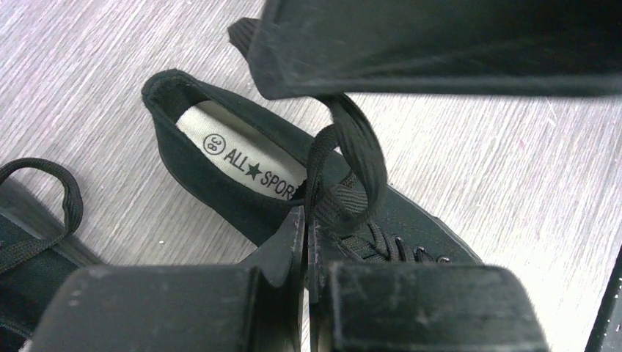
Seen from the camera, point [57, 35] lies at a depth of twenty centimetres.
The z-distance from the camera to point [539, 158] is twenty-five centimetres.
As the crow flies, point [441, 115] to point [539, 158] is nine centimetres.
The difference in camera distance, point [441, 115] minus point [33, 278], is nine centimetres.
